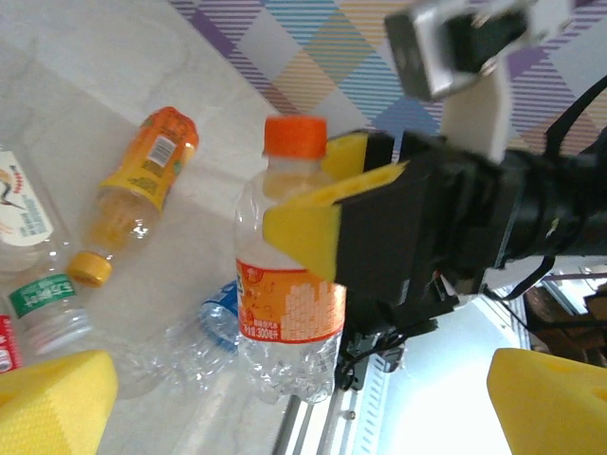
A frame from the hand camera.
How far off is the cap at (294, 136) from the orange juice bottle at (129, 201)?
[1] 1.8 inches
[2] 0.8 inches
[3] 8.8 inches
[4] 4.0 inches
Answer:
[3]
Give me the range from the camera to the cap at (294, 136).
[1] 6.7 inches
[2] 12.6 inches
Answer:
[1]
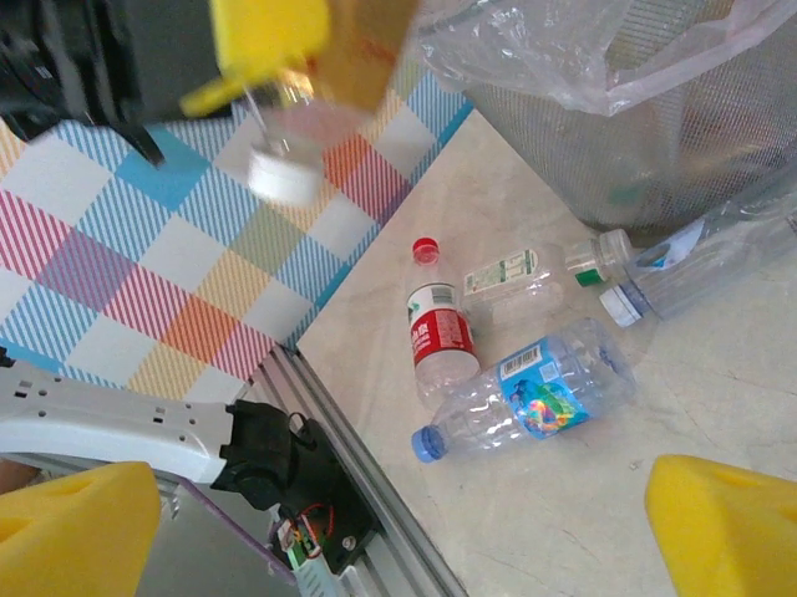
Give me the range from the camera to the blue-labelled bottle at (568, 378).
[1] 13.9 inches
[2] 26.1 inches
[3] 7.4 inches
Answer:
[1]
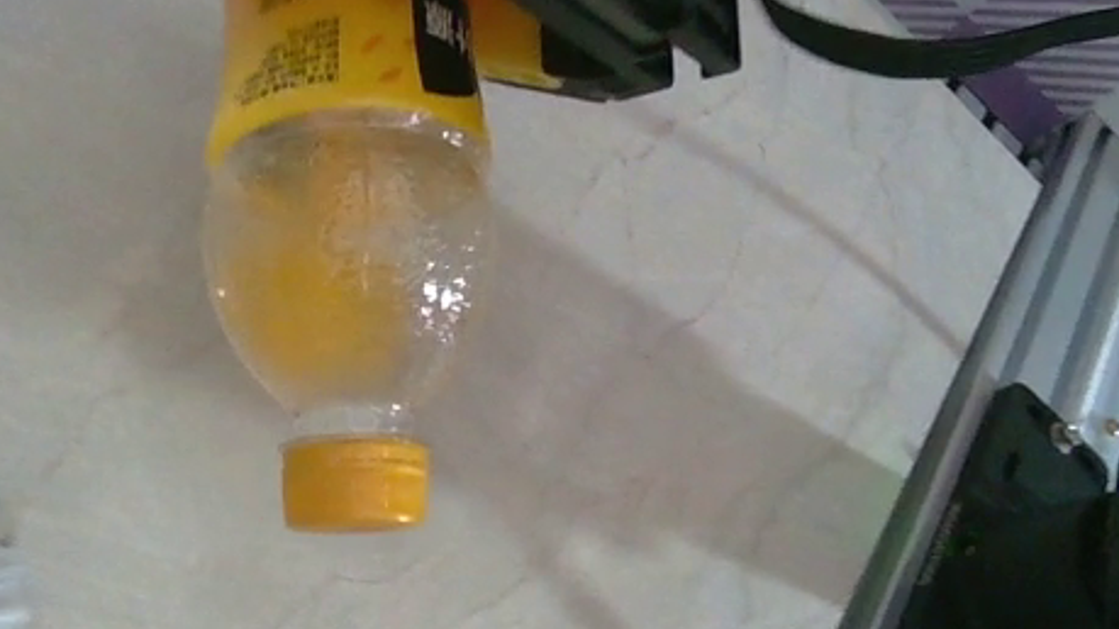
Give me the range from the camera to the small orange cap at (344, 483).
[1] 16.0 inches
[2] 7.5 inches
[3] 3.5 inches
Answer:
[2]
